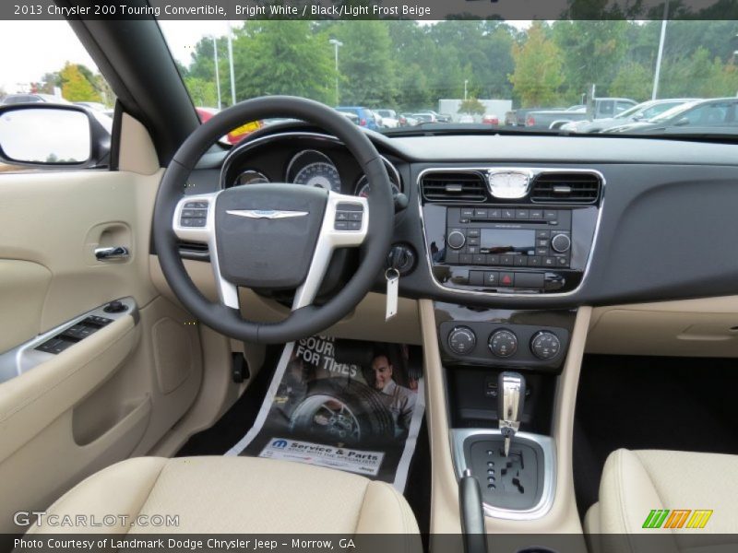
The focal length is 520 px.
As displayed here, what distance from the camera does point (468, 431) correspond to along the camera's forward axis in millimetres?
1471

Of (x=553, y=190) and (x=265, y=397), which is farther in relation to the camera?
(x=265, y=397)

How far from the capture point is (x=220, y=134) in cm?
121

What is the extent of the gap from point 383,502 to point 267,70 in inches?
45.6

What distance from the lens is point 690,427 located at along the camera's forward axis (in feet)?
6.75

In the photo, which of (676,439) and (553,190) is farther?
(676,439)

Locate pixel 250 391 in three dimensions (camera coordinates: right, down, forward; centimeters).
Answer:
(-49, 48, 216)

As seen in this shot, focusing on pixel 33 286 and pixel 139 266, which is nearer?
pixel 33 286

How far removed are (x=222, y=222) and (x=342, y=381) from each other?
1027mm

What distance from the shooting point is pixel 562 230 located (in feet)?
4.42

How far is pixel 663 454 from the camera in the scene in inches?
46.1

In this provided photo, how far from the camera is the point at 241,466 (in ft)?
3.80

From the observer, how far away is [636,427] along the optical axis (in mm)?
2055

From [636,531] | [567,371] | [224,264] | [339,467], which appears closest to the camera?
[636,531]

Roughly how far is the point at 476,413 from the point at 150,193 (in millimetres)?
1213

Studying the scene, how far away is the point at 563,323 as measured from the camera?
141 centimetres

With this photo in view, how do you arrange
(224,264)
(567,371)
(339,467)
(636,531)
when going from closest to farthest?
(636,531) < (224,264) < (567,371) < (339,467)

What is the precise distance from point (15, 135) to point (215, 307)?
40.2 inches

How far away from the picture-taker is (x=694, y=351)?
5.53ft

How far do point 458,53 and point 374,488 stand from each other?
1.19 meters

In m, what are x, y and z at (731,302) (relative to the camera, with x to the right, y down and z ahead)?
(0.98, 0.07, 1.41)

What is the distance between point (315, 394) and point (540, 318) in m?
0.97

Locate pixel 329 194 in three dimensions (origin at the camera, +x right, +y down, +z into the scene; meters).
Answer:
(-0.09, -0.19, 1.19)
